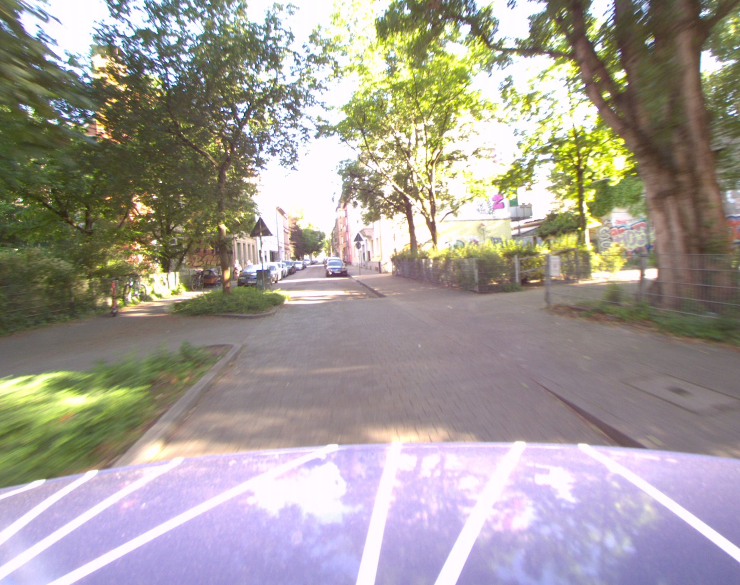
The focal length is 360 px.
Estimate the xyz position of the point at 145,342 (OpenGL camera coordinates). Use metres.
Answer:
(-4.75, -1.04, -8.40)

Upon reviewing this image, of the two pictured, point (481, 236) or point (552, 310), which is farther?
point (481, 236)

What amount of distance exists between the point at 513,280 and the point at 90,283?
1389 centimetres

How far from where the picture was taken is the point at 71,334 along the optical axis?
33.2 ft

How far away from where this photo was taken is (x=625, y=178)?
247 inches

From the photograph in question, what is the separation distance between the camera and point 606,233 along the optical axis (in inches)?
756

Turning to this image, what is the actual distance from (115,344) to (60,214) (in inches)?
455

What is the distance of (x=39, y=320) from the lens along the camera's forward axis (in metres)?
10.6

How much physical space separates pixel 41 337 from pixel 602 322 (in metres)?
12.6

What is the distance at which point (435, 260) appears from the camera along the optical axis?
15210 millimetres

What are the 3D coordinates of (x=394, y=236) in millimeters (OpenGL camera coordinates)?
(1879, 3941, -25103)

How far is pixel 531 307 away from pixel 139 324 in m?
10.9

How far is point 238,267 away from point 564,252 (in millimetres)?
23462

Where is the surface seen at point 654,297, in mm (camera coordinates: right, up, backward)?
(5112, -100, -6160)

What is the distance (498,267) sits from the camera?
1165 cm

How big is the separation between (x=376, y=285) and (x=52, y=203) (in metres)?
14.8

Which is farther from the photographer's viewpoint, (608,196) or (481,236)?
(481,236)

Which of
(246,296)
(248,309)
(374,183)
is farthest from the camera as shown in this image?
(374,183)

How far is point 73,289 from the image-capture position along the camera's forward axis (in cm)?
1203

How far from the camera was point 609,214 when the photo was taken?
19.0m

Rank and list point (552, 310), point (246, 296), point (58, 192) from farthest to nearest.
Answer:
point (58, 192), point (246, 296), point (552, 310)

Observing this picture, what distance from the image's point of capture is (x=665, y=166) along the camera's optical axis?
551 centimetres

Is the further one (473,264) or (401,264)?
(401,264)
